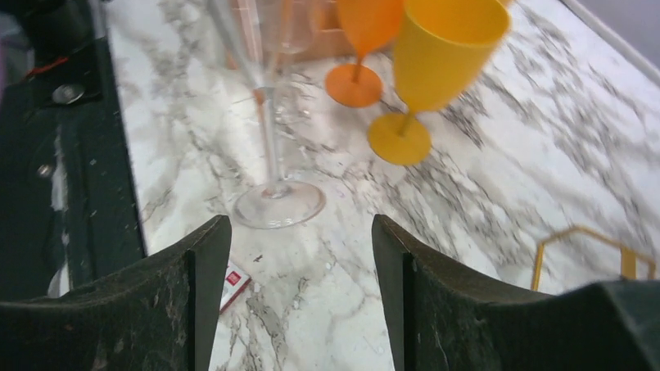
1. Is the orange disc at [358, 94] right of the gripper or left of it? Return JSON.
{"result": "right"}
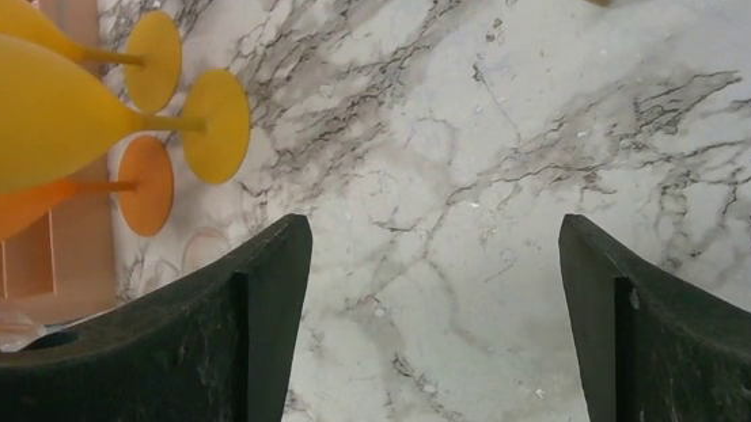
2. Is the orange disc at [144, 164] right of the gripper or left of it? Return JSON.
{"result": "left"}
